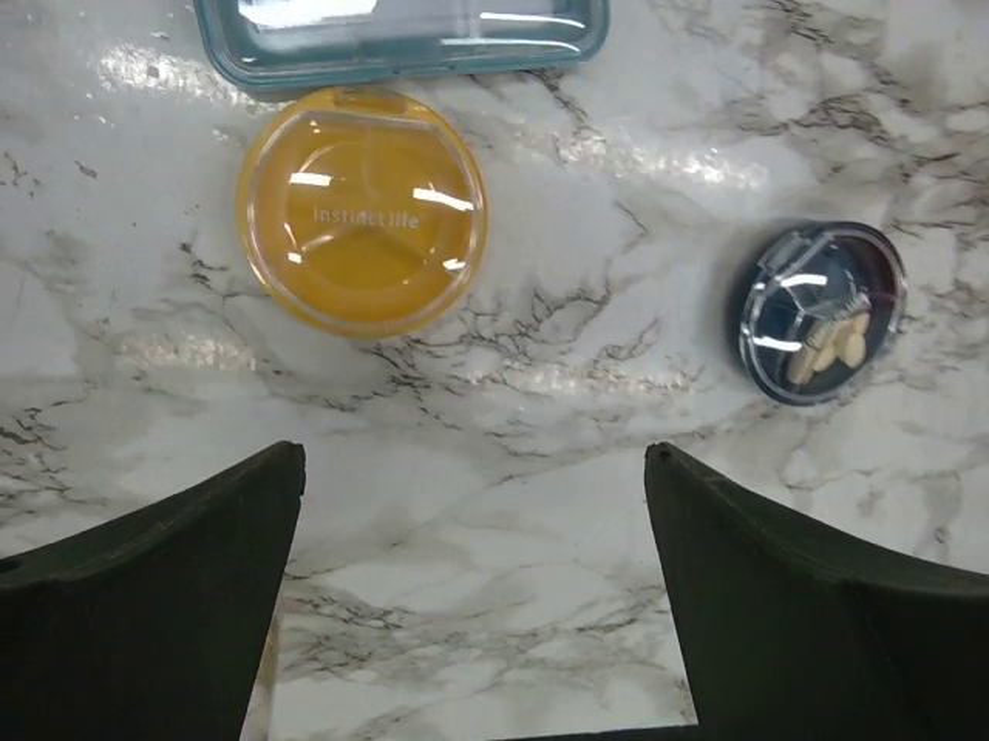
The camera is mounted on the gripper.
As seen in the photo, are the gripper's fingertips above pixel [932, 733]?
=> Yes.
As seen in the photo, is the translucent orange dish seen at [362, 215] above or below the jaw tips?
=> Above.
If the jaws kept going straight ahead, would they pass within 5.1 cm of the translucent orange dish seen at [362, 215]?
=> Yes.
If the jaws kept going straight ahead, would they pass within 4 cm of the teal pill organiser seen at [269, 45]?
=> No.
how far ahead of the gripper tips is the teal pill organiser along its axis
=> 10.0 cm.
